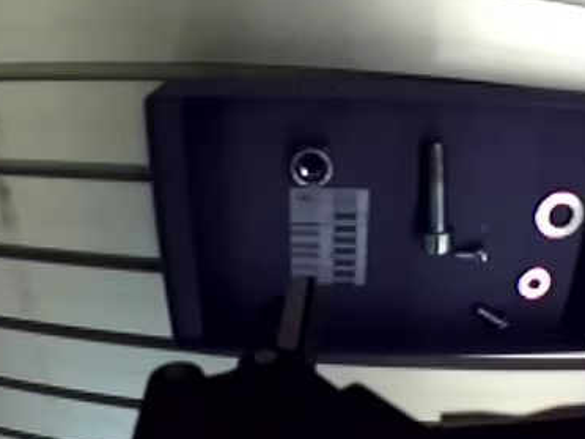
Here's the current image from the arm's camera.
Input: Identify the one closer to the camera: the spot at (137, 134) or the spot at (436, 362). Answer in a sentence.
Output: Between the spot at (436, 362) and the spot at (137, 134), the nearer to the camera turns out to be the spot at (137, 134).
Input: What's the z-distance of the label @ (329, 233) from the camera? Roughly is fine. Answer in a sentence.
Output: The label @ (329, 233) sits 28 cm from the camera.
Input: Estimate the distance between the camera and the spot at (559, 227). Roughly is fine. Answer in a sentence.
Output: The spot at (559, 227) sits 27 cm from the camera.
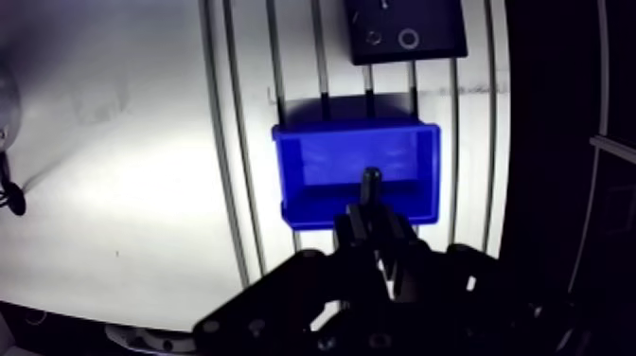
Input: Identify the one closer to the camera: the dark flat tray @ (447, 29) or the spot at (41, 116). Answer in a sentence.
Output: Between the spot at (41, 116) and the dark flat tray @ (447, 29), the nearer to the camera turns out to be the dark flat tray @ (447, 29).
Input: What's the z-distance of the spot at (214, 258) from the camera? Roughly is fine. Answer in a sentence.
Output: The spot at (214, 258) sits 47 cm from the camera.
Input: Estimate the distance between the camera and the blue bin @ (288, 180). Roughly is fine. Answer in a sentence.
Output: The blue bin @ (288, 180) sits 40 cm from the camera.
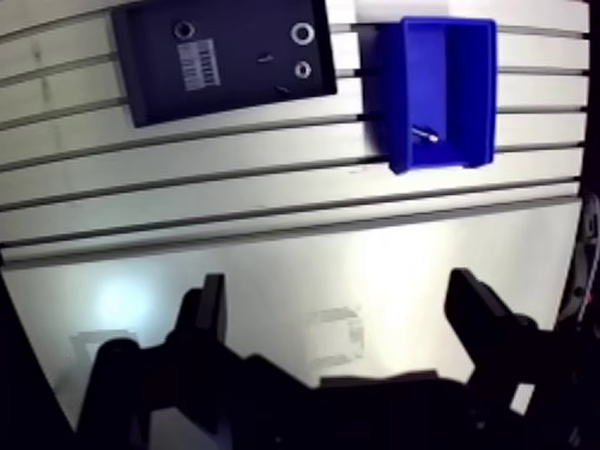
Input: Identify the one closer to the camera: the blue bin @ (470, 73) or the spot at (353, 184). Answer in a sentence.
Output: Between the spot at (353, 184) and the blue bin @ (470, 73), the nearer to the camera turns out to be the blue bin @ (470, 73).
Input: What's the z-distance of the small bolt @ (424, 135) from the camera? Roughly is fine. Answer in a sentence.
Output: The small bolt @ (424, 135) sits 50 cm from the camera.
Input: Estimate the distance between the camera and the dark tray @ (218, 61). Roughly is fine. Answer in a sentence.
Output: The dark tray @ (218, 61) sits 44 cm from the camera.
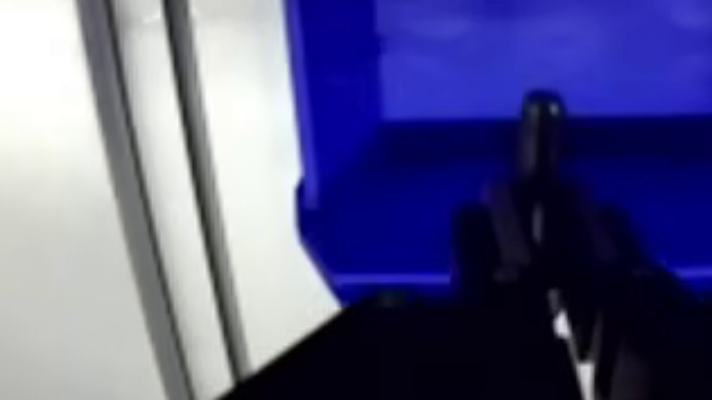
Input: Identify the one closer to the camera: the spot at (586, 342) or the spot at (3, 35). Answer in a sentence.
Output: Between the spot at (3, 35) and the spot at (586, 342), the nearer to the camera turns out to be the spot at (586, 342).
Input: What's the z-distance of the blue bin @ (604, 10) from the camera? Roughly is fine. Answer in a sentence.
Output: The blue bin @ (604, 10) sits 27 cm from the camera.
Input: Estimate the distance between the camera and the spot at (432, 161). Roughly is fine. Answer in a sentence.
Output: The spot at (432, 161) sits 28 cm from the camera.
